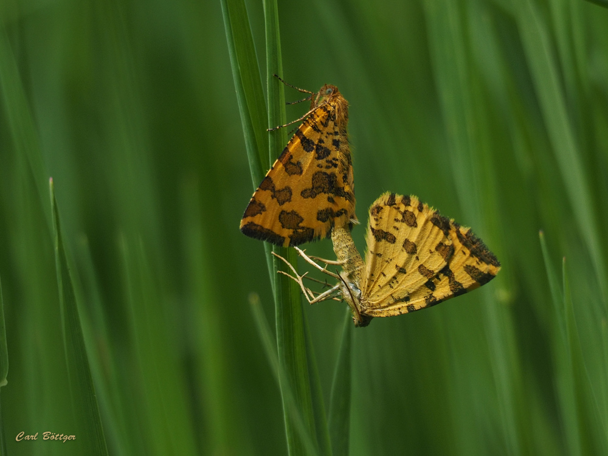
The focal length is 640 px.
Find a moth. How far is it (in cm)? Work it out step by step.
Location: (404, 262)
Edges: (284, 273), (486, 247)
Size in the image = sqrt((486 - 284)**2 + (273 - 247)**2) = 204 px
Physical size ~ 1.7 cm
Distance = focal length * physical size / size in the image = 640 * 1.7 / 204 = 5.3 cm
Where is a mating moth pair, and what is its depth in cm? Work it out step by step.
Location: (392, 233)
Edges: (277, 160), (458, 295)
Size in the image = sqrt((458 - 277)**2 + (295 - 160)**2) = 226 px
Physical size ~ 1.8 cm
Distance = focal length * physical size / size in the image = 640 * 1.8 / 226 = 5.1 cm
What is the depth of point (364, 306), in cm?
5.3
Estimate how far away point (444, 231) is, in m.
0.051
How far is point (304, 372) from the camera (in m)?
0.044
